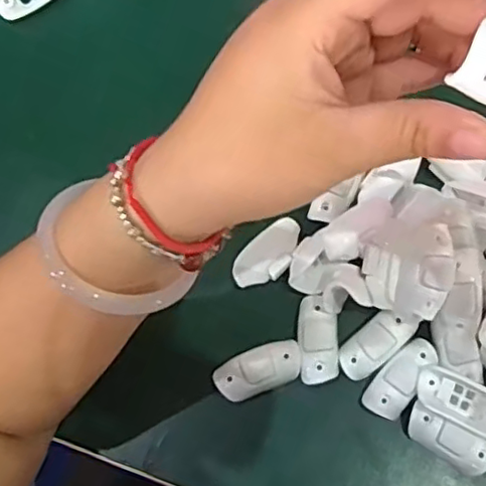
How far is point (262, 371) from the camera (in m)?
0.376
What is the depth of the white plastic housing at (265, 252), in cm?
41.0
